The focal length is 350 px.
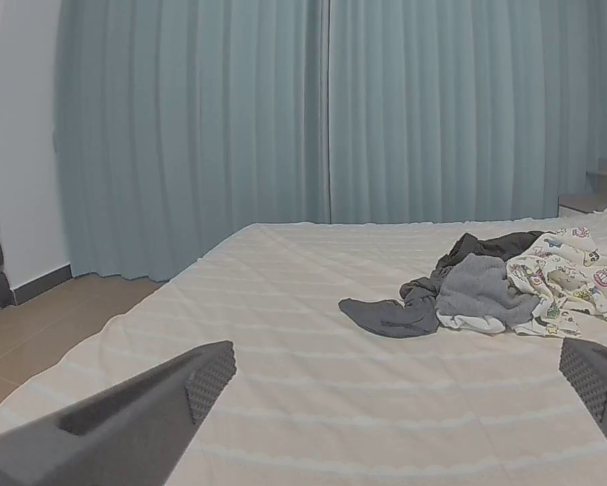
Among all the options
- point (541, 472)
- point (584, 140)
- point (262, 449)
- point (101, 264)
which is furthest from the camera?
point (101, 264)

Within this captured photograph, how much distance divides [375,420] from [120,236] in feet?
6.539

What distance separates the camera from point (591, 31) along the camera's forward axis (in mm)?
1270

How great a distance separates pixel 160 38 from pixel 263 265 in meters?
1.440

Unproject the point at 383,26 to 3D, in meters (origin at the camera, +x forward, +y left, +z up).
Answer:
(1.473, -0.355, 1.058)

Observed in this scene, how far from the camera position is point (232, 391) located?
52.7 cm

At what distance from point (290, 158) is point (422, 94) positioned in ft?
2.416

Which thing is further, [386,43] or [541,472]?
[386,43]

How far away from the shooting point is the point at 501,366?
1.624 feet

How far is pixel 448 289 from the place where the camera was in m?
0.678

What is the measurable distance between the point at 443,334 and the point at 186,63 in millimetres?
1775

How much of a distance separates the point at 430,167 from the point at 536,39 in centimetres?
92.4

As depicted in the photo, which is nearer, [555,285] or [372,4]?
[555,285]

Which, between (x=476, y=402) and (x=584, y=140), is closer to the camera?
(x=476, y=402)

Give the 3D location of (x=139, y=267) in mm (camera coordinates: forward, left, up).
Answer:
(2079, 967, -163)

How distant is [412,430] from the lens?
1.341 ft

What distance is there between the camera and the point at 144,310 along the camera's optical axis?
2.672ft

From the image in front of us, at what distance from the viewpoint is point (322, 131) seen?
1667 mm

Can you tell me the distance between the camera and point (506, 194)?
5.267 feet

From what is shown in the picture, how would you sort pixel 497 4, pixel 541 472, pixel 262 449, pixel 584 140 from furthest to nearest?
pixel 584 140 → pixel 497 4 → pixel 262 449 → pixel 541 472

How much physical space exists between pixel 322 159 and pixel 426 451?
1487 millimetres

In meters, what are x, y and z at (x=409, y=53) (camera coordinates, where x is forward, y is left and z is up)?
(1.496, -0.495, 0.925)

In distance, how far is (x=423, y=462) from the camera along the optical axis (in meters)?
0.360
